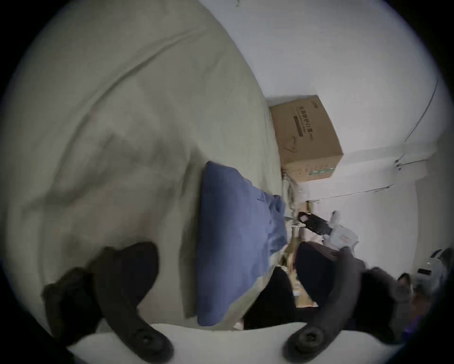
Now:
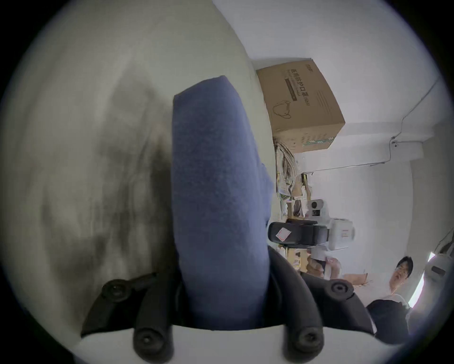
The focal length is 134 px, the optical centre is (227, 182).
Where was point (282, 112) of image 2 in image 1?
[290, 146]
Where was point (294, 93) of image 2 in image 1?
[300, 129]
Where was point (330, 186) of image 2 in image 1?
hidden
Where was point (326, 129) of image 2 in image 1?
[327, 161]
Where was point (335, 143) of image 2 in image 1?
[340, 171]
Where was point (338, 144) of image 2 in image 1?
[343, 172]
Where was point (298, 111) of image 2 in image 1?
[303, 146]
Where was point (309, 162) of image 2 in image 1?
[313, 190]
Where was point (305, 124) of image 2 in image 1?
[308, 157]
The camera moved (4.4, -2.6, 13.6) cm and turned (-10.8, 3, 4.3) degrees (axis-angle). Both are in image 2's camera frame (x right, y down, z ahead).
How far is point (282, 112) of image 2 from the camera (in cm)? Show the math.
In image 1: (290, 146)
Lens distortion: too large to triangulate
Depth by eye: about 72.4 cm
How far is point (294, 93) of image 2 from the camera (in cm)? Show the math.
In image 1: (300, 129)
Lens distortion: too large to triangulate
Depth by eye: about 68.7 cm
